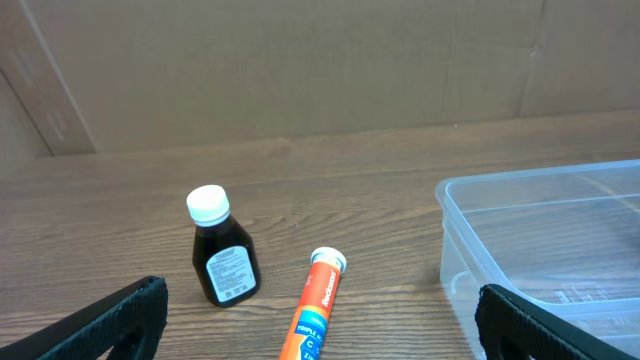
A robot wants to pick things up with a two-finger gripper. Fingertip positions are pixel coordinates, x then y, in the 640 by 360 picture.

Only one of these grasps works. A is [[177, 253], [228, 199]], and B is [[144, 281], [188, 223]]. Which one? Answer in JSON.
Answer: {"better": "A", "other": "finger_hits_object"}

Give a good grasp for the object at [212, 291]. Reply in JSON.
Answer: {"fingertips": [[174, 234], [253, 221]]}

